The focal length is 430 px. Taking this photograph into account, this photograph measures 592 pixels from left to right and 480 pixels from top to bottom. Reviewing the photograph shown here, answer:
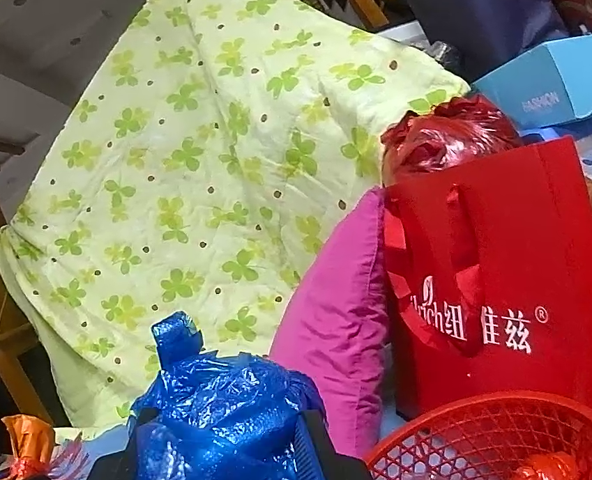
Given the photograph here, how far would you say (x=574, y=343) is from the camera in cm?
28.1

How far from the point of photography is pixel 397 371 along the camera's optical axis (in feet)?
1.884

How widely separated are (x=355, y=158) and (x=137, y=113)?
2.592 ft

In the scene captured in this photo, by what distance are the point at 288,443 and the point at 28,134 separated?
4.341m

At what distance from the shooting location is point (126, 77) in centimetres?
125.2

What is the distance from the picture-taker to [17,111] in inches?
118.70

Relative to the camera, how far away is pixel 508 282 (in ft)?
1.107

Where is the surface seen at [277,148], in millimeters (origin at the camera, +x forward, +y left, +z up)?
(918, 37, 199)

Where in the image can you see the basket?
(462, 427)

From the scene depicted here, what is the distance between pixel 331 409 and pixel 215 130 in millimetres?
951

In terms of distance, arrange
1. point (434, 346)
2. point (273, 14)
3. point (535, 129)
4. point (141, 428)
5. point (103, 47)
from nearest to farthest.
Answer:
point (141, 428) → point (434, 346) → point (535, 129) → point (273, 14) → point (103, 47)

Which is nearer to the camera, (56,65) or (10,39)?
(10,39)

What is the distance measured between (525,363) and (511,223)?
0.121m

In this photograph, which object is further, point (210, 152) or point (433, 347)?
point (210, 152)

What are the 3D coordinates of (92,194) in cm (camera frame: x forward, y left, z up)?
(123.8, 63.0, 16.1)

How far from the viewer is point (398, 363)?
562mm

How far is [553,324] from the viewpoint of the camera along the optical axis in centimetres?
29.5

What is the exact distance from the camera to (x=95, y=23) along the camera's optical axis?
2933 mm
